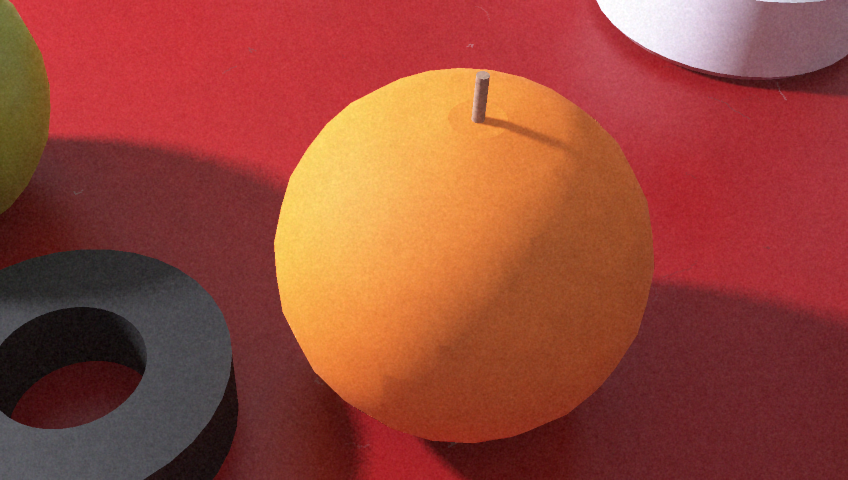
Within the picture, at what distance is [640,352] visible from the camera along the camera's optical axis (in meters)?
0.256

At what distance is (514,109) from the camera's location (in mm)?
203

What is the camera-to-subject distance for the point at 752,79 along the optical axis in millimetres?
336

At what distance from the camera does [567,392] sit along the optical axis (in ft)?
0.668

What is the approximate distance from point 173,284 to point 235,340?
0.075 ft

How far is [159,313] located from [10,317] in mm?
32

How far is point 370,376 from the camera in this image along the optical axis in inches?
7.84

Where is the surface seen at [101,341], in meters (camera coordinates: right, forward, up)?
(-0.073, 0.241, -0.023)

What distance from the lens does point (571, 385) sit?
20.2 cm

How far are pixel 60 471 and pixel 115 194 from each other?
0.329 ft

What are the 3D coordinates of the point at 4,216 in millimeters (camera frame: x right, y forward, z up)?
(-109, 277, 6)

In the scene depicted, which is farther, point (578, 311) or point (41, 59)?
point (41, 59)

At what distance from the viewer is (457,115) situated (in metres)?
0.200

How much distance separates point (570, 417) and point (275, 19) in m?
0.174

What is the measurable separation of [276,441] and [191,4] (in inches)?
6.87

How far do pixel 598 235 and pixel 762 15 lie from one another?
0.502 ft

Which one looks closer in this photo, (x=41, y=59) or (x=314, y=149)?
(x=314, y=149)

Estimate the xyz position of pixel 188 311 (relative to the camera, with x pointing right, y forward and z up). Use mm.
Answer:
(-52, 233, -16)

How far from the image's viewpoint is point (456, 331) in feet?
0.619

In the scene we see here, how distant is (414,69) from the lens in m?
0.331

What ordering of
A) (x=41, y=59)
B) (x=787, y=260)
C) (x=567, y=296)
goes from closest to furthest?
(x=567, y=296), (x=41, y=59), (x=787, y=260)

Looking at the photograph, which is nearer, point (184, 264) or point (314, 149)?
point (314, 149)

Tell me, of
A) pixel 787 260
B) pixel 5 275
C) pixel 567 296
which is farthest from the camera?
pixel 787 260
